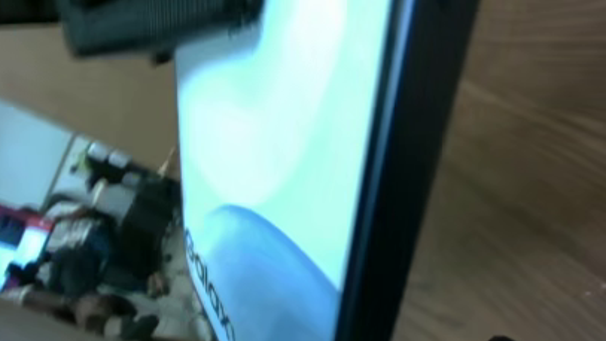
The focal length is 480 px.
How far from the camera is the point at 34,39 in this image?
2.443 ft

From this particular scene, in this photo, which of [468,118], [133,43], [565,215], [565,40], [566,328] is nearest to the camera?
[133,43]

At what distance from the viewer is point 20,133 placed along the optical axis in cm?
324.6

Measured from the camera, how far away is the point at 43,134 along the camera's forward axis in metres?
3.295

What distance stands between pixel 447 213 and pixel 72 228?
10.999ft

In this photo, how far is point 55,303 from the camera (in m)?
1.685

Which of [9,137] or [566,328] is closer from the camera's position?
[566,328]

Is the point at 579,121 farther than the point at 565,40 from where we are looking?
No

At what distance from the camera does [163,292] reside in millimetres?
3275

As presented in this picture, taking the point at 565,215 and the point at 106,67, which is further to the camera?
the point at 106,67

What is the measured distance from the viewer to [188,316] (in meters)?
2.938

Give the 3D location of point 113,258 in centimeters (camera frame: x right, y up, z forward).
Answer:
(-134.7, -62.5, 328.2)

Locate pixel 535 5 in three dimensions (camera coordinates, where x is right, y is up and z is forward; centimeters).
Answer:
(19.0, 13.6, 42.3)

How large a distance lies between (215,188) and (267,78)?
0.042 metres

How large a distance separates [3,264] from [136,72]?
7.015ft

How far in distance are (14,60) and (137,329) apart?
3.519 ft

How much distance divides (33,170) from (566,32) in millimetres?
3679

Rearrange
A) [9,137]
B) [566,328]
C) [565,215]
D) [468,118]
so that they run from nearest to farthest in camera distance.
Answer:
1. [566,328]
2. [565,215]
3. [468,118]
4. [9,137]

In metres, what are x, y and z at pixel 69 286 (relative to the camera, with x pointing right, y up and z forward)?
(-0.893, -0.444, 1.737)

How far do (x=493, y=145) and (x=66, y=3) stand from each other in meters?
0.361

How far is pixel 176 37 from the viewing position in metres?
0.080

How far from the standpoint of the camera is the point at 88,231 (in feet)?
10.760

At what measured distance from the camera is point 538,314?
1.040ft
